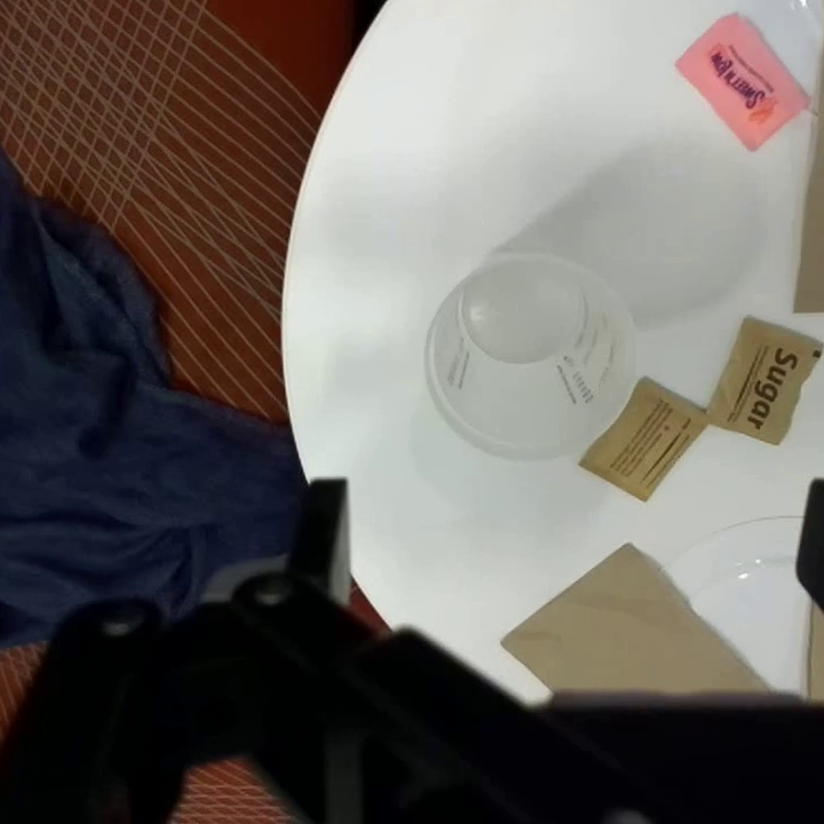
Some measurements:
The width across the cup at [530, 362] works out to 118 mm.
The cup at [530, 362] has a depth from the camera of 476 mm.
